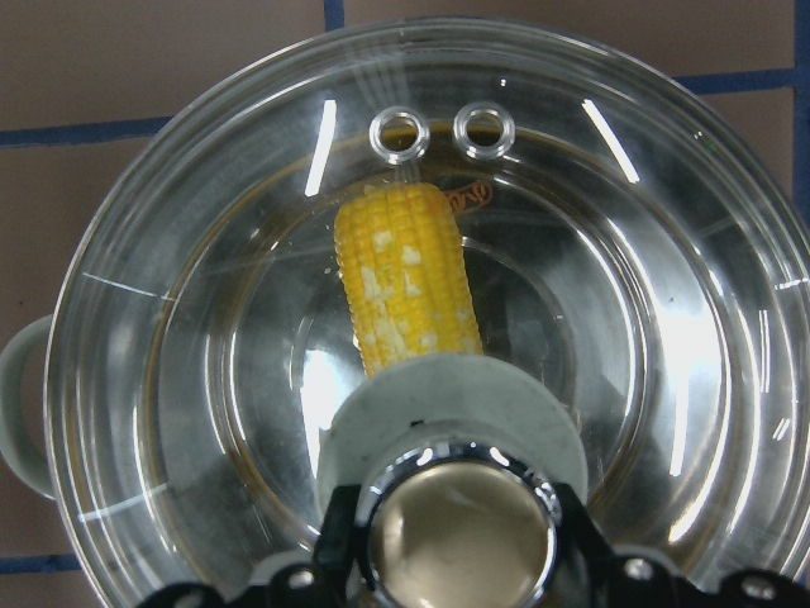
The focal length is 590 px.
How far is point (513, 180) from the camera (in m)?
0.23
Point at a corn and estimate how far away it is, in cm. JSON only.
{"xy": [398, 237], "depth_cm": 21.7}
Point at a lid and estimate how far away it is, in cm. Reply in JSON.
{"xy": [637, 259], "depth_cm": 23.5}
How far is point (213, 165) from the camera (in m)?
0.19
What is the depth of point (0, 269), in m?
0.31
